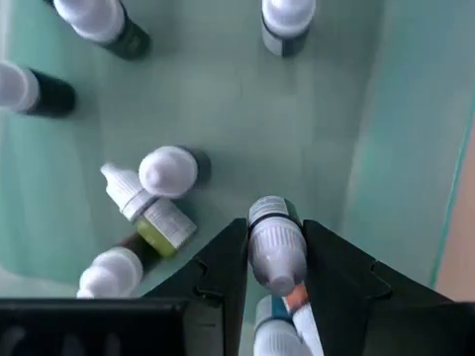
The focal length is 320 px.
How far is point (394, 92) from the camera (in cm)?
13.7
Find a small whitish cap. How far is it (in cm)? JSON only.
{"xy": [126, 192], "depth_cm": 12.6}
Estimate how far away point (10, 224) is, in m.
0.154
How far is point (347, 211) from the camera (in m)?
0.142
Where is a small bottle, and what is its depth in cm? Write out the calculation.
Position in the image: (21, 89)
Endpoints: (5, 107), (16, 66)
Apparent span = sqrt((16 - 5)**2 + (107 - 66)**2) = 42 px
Real span ~ 1.6 cm
Distance from the camera = focal length * real span / apparent span = 320 * 1.6 / 42 = 12.2 cm
